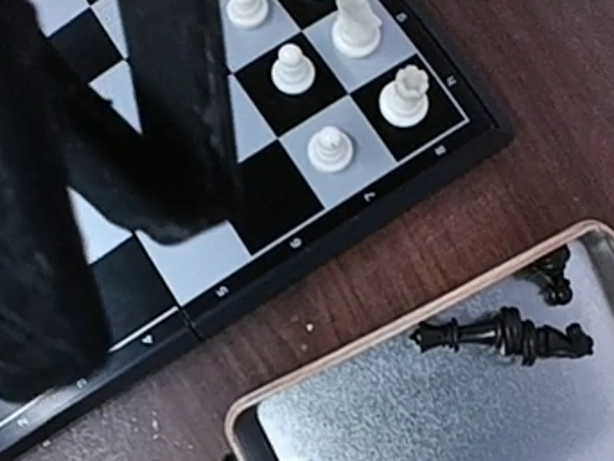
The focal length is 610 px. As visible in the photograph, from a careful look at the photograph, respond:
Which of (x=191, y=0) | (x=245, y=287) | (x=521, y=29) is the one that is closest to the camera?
(x=191, y=0)

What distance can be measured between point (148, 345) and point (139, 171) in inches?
5.79

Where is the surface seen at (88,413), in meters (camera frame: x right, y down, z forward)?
(-0.089, 0.074, 0.229)

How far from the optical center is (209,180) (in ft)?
0.26

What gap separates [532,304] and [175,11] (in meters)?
0.20

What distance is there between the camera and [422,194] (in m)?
0.22

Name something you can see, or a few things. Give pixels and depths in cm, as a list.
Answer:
- wooden-rimmed silvery metal tray [483,454]: 22.2 cm

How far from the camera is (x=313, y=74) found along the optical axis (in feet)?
0.73

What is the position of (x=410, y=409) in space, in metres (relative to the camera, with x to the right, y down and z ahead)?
(0.040, 0.068, 0.225)

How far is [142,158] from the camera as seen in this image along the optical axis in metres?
0.08

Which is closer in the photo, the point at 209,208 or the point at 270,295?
the point at 209,208

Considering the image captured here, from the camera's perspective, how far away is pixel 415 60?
225 millimetres

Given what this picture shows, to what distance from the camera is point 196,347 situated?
230 mm

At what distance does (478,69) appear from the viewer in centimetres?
24.2

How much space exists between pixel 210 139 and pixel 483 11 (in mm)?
207

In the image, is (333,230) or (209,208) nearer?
(209,208)

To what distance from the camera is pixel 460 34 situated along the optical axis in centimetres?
24.4
